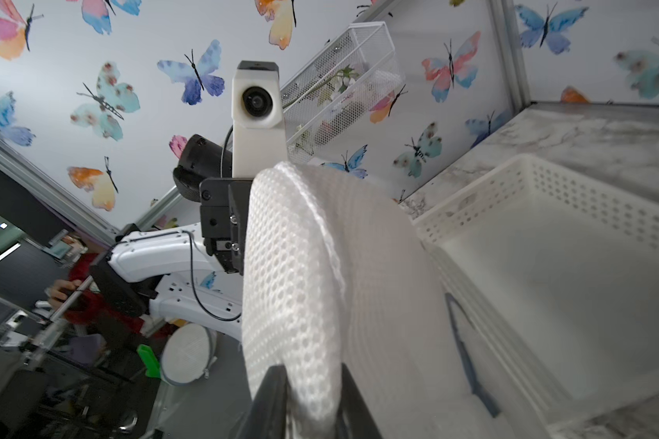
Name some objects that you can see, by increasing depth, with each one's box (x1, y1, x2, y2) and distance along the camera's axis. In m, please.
1. white mesh wall basket: [281, 22, 404, 163]; 0.552 m
2. green plastic object: [137, 345, 160, 379]; 0.844 m

